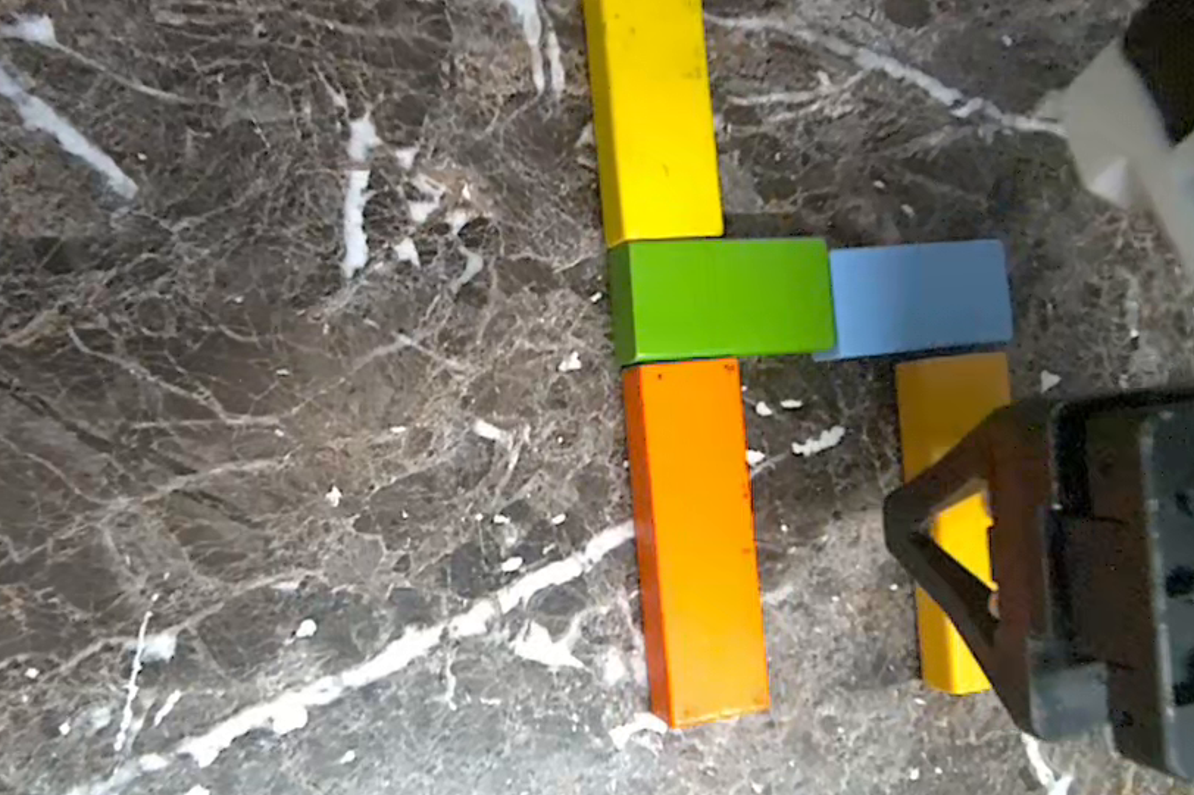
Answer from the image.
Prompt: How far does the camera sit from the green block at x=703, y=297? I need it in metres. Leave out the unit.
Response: 0.264

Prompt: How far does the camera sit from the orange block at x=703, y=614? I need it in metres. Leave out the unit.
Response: 0.261

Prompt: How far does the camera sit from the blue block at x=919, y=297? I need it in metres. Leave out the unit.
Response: 0.285

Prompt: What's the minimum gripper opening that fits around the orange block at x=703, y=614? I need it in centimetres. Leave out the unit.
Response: 3.2

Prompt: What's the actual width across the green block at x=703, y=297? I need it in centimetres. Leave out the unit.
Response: 3.0

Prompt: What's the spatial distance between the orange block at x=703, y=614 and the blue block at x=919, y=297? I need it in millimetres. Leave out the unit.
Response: 107

